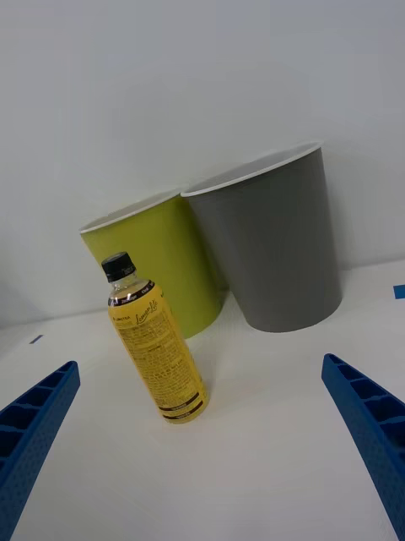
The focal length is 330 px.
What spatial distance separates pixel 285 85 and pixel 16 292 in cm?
85.1

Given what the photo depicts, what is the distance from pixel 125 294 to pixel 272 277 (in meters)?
0.200

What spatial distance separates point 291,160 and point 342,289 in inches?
9.70

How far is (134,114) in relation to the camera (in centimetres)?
57.5

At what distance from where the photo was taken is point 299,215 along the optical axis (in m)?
0.405

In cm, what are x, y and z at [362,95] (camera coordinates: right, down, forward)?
(22.7, -24.7, 46.3)

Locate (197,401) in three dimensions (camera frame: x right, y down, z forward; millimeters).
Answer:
(-4, 152, 386)

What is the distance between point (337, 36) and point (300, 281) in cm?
33.2

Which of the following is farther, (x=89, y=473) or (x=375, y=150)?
(x=375, y=150)

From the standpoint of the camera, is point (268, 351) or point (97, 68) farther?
point (97, 68)

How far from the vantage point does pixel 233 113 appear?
20.74 inches

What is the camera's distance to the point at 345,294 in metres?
0.510

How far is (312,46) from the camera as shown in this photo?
454 mm

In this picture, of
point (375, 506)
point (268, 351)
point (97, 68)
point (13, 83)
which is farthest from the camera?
point (13, 83)

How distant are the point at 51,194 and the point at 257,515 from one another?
2.267 ft

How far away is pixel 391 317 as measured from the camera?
1.381 feet

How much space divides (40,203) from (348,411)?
773mm

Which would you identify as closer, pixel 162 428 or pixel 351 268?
pixel 162 428

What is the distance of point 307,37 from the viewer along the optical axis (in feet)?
1.478

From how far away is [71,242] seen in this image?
76.8cm

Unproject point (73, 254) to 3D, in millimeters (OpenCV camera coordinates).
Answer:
(-303, -39, 785)

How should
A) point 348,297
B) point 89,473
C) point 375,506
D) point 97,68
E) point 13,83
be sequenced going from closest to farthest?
point 375,506 < point 89,473 < point 348,297 < point 97,68 < point 13,83

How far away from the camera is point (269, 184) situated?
0.382 m
